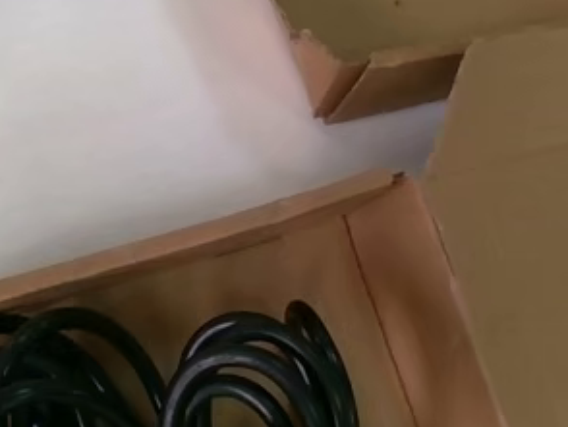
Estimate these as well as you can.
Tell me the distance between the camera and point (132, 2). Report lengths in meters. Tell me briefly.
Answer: In camera coordinates, point (132, 2) has a depth of 0.324 m.
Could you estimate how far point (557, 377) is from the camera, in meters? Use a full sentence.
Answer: From the viewpoint of this photo, point (557, 377) is 0.277 m away.
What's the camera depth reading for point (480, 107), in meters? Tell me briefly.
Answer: The depth at point (480, 107) is 0.285 m.
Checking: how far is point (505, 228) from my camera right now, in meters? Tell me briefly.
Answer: The image puts point (505, 228) at a depth of 0.286 m.
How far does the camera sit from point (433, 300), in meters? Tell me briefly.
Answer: Point (433, 300) appears at a camera distance of 0.280 m.
